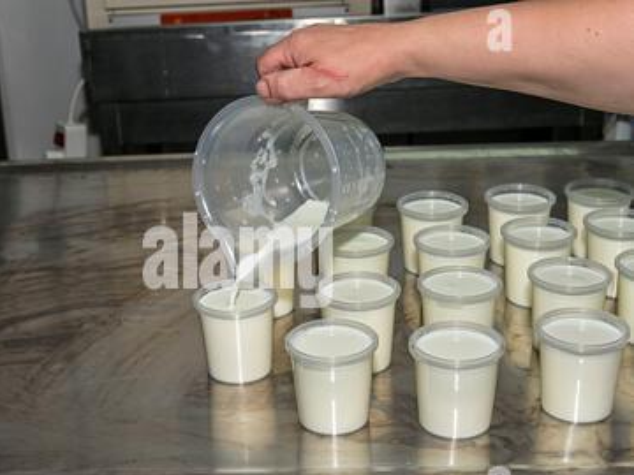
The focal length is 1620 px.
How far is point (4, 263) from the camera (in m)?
1.841
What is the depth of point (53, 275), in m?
1.801
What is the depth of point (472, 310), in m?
1.567
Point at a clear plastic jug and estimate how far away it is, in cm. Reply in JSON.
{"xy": [284, 166], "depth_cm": 168.9}
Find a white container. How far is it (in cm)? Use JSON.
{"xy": [457, 377], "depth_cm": 141.3}
